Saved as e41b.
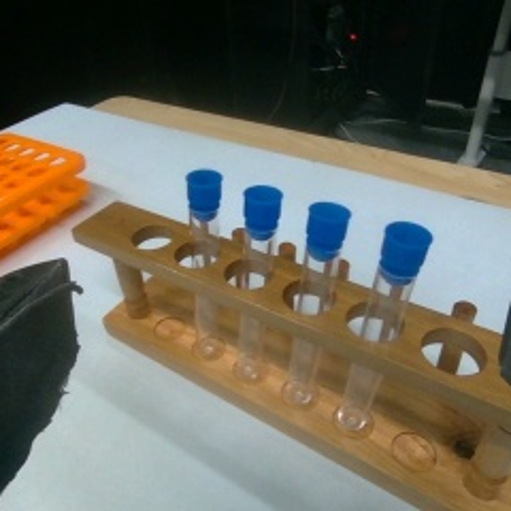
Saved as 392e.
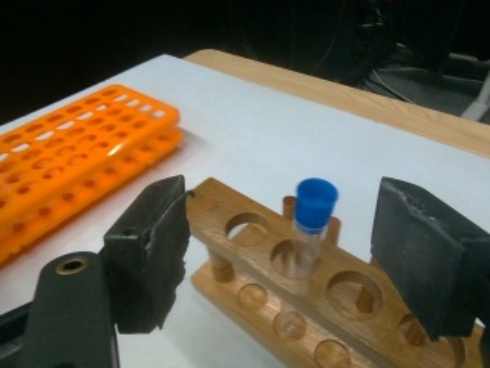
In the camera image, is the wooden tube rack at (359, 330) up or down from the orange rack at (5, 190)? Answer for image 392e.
Down.

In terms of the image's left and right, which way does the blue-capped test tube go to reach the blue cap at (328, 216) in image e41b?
Left.

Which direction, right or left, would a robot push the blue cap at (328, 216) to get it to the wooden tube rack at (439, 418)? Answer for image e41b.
Right.

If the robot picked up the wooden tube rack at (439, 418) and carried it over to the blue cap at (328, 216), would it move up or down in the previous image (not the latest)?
Up.

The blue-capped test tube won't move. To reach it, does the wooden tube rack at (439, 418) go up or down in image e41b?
Up.

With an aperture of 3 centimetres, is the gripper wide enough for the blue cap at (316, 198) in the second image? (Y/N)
Y.

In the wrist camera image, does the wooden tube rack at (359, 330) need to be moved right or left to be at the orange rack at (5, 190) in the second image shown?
Left.

